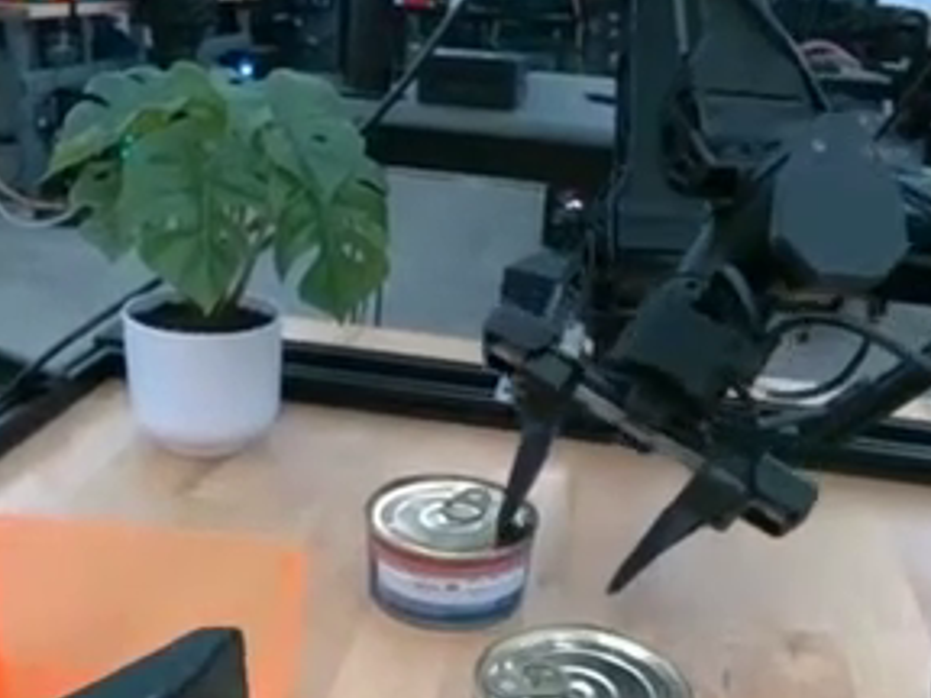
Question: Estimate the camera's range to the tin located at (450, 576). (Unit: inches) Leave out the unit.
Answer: 19.2

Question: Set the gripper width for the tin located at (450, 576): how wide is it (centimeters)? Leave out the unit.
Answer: 7.6

